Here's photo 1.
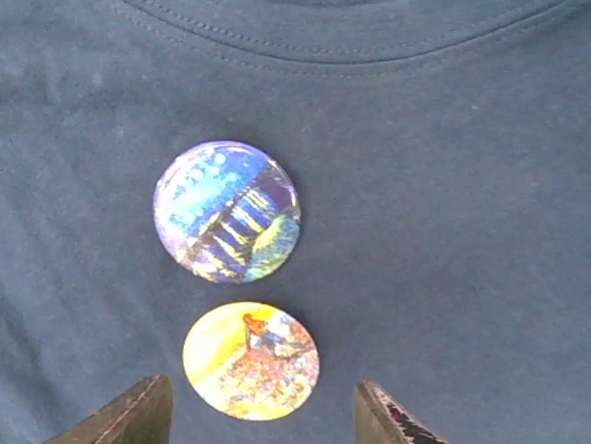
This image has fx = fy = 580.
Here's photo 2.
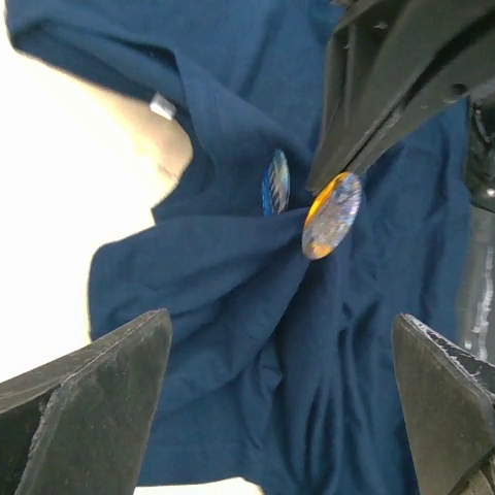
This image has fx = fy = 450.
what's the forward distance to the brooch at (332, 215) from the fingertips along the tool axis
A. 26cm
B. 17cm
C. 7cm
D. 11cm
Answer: C
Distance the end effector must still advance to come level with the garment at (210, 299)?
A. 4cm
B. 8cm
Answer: B
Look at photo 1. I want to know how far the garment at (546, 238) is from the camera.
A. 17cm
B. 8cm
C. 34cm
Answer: A
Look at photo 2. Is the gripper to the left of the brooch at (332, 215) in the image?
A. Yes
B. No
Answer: A
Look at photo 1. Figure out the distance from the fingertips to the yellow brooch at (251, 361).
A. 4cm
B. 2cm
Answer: A
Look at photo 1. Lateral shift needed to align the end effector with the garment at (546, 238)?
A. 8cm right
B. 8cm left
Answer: A
